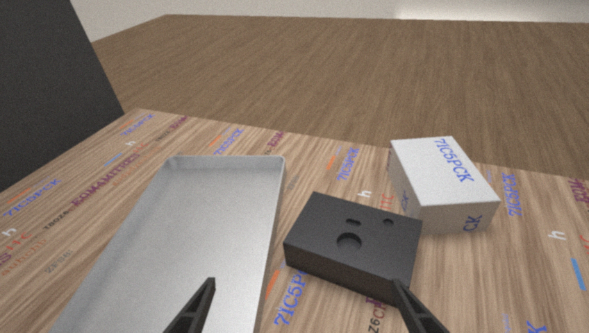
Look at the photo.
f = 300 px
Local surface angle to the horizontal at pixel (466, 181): 0°
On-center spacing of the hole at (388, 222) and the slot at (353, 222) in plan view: 3.1 centimetres
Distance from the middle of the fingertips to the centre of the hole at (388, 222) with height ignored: 11.3 centimetres
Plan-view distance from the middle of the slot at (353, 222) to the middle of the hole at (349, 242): 2.2 centimetres
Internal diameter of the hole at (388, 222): 0.9 centimetres
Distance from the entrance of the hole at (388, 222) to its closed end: 0.4 centimetres
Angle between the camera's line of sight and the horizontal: 39°
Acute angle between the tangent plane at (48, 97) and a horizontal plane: 90°
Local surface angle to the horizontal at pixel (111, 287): 0°
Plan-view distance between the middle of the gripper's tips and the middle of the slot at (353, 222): 9.8 centimetres
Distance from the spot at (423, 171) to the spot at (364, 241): 10.4 centimetres
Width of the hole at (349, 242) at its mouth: 2.1 centimetres
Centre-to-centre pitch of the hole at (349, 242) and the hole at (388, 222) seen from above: 4.2 centimetres
